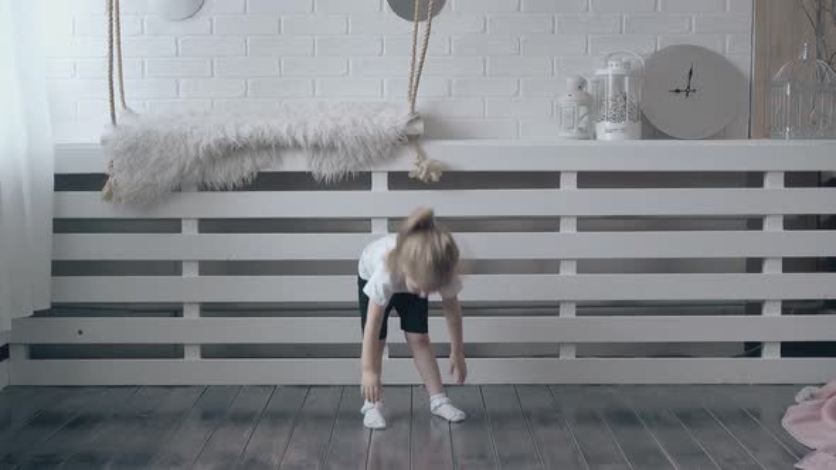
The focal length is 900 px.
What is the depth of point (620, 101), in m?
2.600
